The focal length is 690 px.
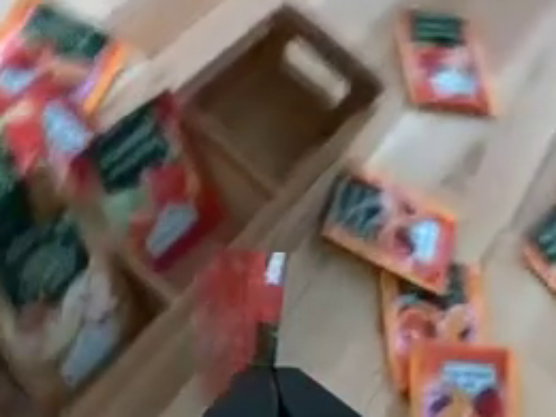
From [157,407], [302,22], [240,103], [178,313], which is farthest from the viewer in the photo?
[240,103]

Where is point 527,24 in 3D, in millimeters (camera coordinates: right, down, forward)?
(178, -131, 534)

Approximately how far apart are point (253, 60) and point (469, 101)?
0.534 ft

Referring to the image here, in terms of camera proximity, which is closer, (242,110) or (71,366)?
(71,366)

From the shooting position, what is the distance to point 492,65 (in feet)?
1.642

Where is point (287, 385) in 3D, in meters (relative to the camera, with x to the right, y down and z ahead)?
(0.001, 0.025, 0.096)

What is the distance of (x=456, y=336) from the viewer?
384mm

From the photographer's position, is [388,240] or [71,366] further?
[388,240]

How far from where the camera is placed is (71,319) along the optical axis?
0.269 meters

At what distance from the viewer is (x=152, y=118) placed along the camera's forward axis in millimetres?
322

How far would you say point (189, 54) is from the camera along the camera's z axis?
0.417 m

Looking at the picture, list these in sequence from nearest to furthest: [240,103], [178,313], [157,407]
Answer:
[178,313]
[157,407]
[240,103]

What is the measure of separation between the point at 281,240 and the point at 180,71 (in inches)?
4.58

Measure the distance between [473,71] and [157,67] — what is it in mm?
215

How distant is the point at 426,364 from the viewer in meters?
0.363

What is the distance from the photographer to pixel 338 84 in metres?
0.416

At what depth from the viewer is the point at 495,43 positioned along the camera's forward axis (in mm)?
512

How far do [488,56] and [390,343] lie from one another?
0.774 ft

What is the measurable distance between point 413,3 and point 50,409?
37.4cm

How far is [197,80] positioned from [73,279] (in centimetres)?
12.5

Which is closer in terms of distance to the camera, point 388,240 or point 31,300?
point 31,300

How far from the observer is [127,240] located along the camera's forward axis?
30.1 centimetres

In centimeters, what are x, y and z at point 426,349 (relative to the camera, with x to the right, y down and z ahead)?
(7.7, 7.5, 36.6)
